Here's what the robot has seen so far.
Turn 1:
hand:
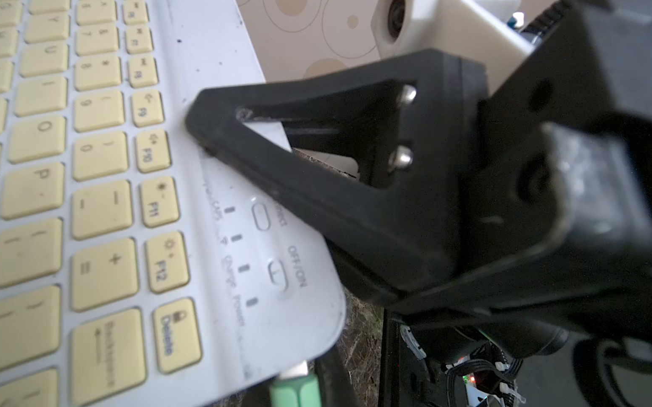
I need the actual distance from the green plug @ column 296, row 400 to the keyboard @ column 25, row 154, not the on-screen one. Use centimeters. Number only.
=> 9.8
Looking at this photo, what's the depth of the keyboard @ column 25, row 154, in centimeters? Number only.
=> 7.3
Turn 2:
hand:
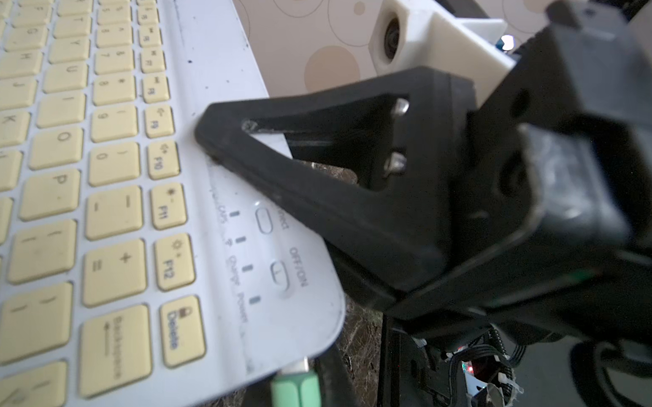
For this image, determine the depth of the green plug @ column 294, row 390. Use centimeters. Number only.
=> 6.7
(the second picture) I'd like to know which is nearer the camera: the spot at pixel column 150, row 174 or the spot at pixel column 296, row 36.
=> spot at pixel column 150, row 174
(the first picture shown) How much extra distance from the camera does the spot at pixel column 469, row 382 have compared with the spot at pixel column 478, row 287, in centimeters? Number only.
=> 25.3
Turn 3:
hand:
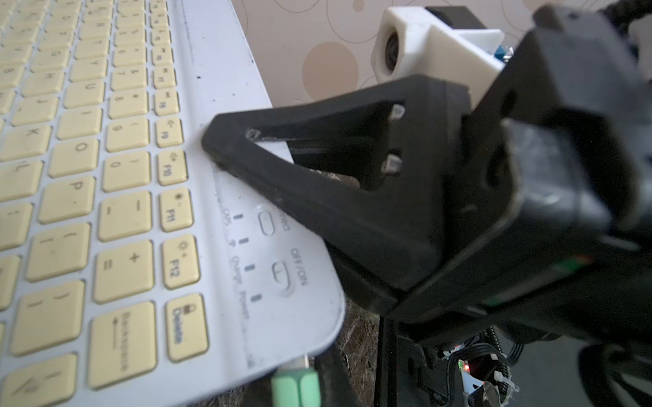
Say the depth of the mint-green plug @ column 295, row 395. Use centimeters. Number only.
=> 6.8
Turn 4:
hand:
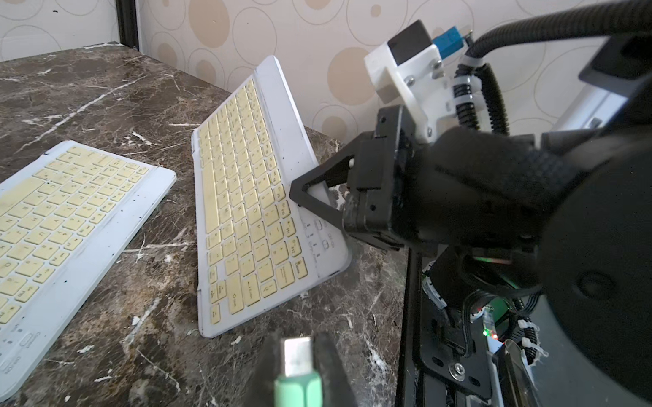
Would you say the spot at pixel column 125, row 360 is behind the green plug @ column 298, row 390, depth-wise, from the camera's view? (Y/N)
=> Y
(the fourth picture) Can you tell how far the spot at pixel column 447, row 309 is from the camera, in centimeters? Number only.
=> 33.3
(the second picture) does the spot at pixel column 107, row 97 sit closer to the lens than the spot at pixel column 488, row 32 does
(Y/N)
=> Y
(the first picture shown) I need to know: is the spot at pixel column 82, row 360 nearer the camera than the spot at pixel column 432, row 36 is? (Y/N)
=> Y
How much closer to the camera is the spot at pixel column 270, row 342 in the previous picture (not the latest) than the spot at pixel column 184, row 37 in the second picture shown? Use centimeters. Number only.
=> 4.2
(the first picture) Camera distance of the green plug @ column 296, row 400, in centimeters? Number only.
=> 6.6
